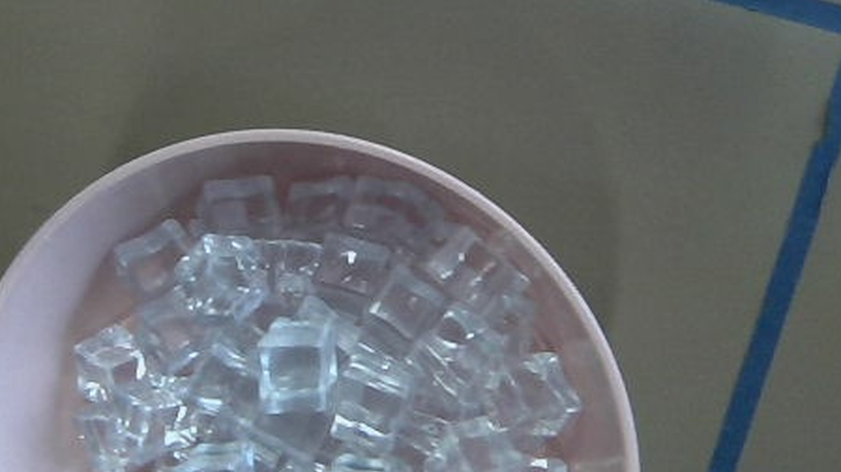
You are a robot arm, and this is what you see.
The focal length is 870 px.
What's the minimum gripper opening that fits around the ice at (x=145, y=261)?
0.027 metres

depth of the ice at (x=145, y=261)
0.298 metres

